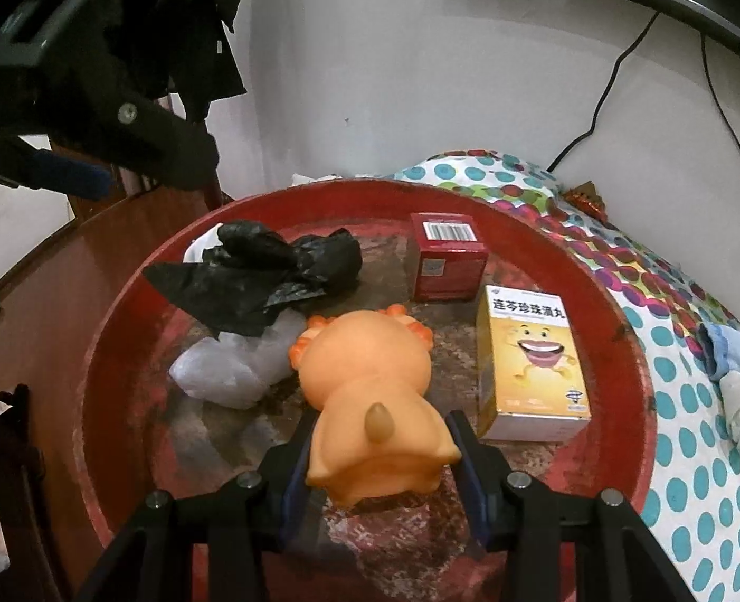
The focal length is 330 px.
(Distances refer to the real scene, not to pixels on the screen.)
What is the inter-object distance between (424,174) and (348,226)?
130 millimetres

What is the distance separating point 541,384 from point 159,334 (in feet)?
0.774

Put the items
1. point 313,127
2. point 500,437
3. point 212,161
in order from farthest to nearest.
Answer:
1. point 313,127
2. point 500,437
3. point 212,161

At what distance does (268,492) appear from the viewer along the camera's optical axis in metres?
0.068

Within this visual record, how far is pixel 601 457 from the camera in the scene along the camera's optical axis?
0.410 feet

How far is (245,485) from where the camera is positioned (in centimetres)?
6.8

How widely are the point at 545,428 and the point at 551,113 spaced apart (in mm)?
410

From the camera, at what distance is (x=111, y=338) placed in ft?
0.495

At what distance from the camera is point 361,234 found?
0.902 ft

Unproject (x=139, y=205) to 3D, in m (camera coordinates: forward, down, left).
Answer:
(1.905, -0.752, 1.718)

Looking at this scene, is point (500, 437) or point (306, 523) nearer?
point (306, 523)

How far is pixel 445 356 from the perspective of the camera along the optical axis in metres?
0.185

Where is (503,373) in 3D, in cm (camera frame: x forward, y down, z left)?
(14.0, 3.3, -6.3)

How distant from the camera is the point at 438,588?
93 millimetres

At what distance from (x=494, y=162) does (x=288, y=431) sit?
37.4cm

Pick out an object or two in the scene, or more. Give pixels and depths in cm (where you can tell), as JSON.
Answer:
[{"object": "yellow box", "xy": [534, 357], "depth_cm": 14.6}, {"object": "black plastic bag", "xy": [262, 278], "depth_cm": 15.2}, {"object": "white sock", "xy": [199, 246]}]

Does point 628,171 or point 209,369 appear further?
point 628,171

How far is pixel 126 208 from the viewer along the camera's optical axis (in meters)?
1.914
